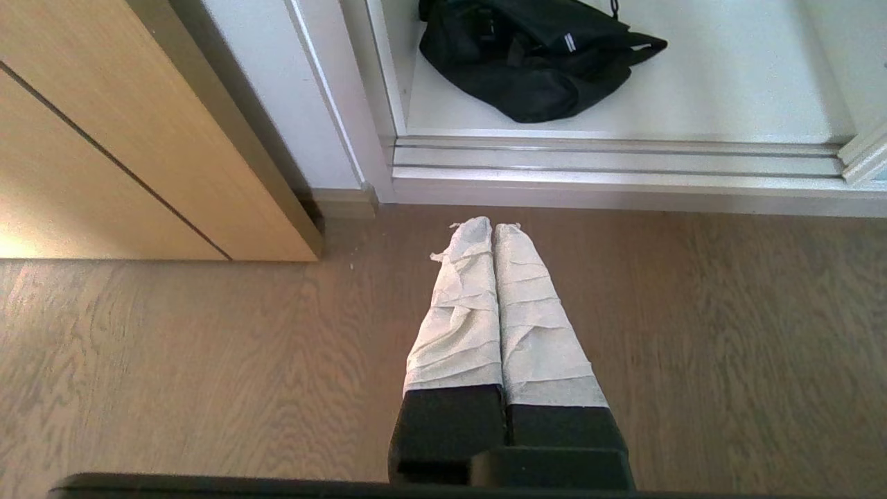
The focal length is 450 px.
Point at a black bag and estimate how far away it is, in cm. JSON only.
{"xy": [537, 54], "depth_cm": 76.1}
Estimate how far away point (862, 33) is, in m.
0.758
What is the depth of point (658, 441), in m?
0.647
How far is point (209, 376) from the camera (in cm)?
73.0
